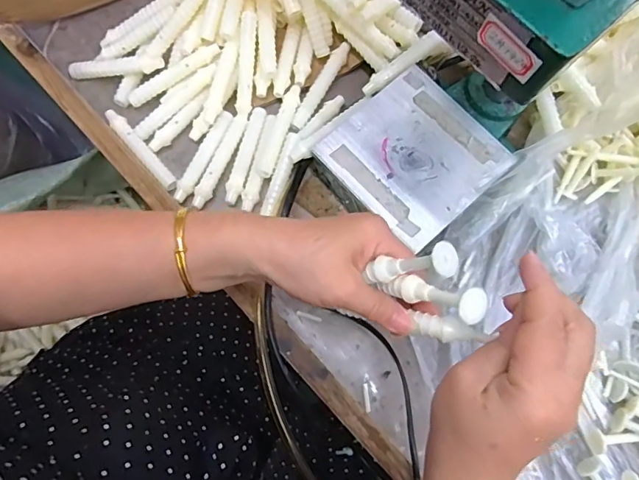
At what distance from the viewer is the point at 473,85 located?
413mm

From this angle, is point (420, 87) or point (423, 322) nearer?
point (423, 322)

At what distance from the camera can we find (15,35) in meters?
0.440

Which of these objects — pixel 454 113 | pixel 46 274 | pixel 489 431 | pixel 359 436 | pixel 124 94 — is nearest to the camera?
pixel 489 431

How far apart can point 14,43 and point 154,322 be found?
0.290 metres

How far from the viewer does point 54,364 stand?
1.411 ft

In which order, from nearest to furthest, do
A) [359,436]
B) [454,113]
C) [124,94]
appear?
1. [359,436]
2. [454,113]
3. [124,94]

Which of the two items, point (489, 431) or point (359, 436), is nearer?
point (489, 431)

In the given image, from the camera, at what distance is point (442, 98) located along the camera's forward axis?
0.399 meters

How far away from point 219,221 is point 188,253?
27mm

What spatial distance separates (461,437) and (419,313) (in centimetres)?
8.0

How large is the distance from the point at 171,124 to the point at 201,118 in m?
0.027

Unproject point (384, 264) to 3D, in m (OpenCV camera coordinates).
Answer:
(0.039, 0.015, 0.283)

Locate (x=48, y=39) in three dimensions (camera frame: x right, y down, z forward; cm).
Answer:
(-26.7, -19.8, 47.0)

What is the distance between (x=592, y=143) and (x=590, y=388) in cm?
20.2

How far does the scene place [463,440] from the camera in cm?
24.5

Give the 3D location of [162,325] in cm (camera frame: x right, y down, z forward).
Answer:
(-15.5, 8.5, 46.9)

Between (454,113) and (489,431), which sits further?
(454,113)

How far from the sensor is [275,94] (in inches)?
17.12

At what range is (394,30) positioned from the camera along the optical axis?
426 millimetres

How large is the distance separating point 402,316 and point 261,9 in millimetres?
303

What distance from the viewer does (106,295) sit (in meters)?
0.308

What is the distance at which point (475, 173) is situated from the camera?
38.2 cm
